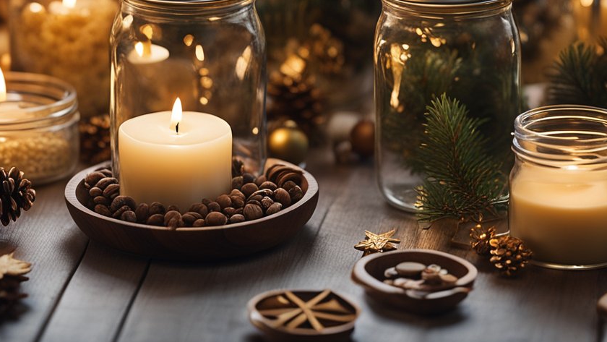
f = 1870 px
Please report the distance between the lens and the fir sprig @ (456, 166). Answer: ~0.930 metres
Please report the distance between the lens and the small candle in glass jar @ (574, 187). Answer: ~0.892 metres
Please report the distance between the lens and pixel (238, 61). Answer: ~0.962 metres
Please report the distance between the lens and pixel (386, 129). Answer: ~0.975 metres
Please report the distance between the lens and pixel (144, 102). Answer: ~0.963 metres
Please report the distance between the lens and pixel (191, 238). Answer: ~0.891 metres
